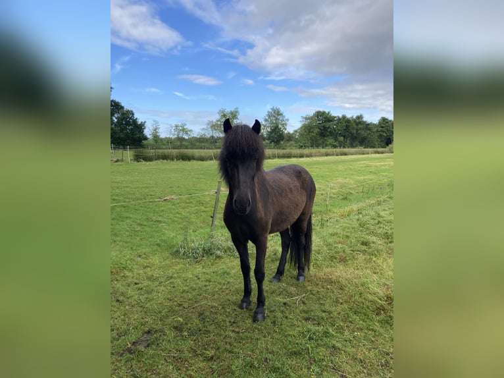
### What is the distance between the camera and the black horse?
219 cm

